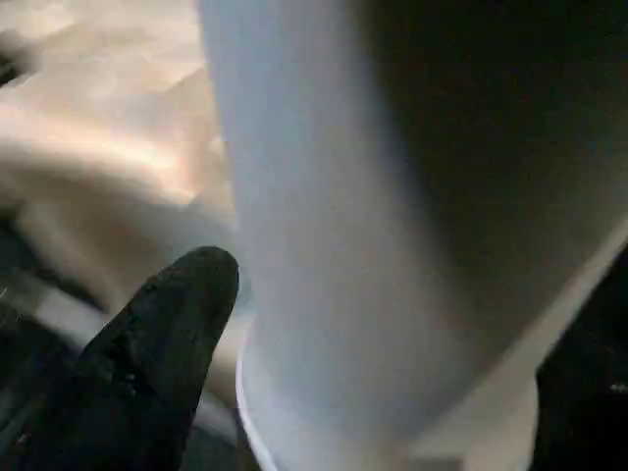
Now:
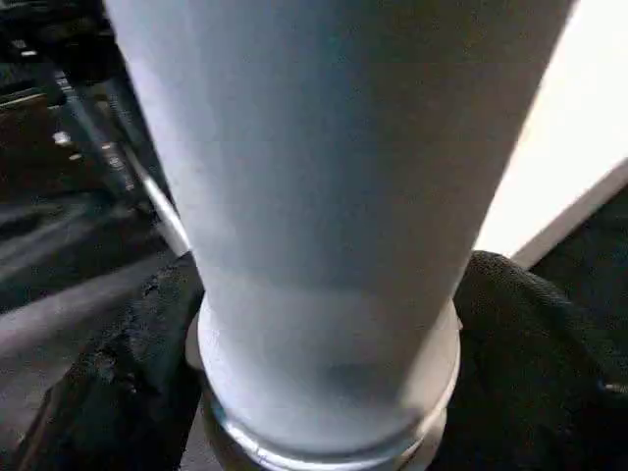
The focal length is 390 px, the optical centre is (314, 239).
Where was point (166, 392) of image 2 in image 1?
on the gripper
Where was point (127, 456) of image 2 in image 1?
on the gripper
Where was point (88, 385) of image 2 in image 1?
on the gripper
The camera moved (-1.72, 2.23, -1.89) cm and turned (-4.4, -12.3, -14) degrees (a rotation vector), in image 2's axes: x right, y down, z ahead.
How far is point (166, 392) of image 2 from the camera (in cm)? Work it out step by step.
In image 1: it moves with the camera, so can't triangulate
Depth by eye ≈ 6.9 cm
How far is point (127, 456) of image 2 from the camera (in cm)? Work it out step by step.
In image 1: it moves with the camera, so can't triangulate
Depth by eye ≈ 6.1 cm
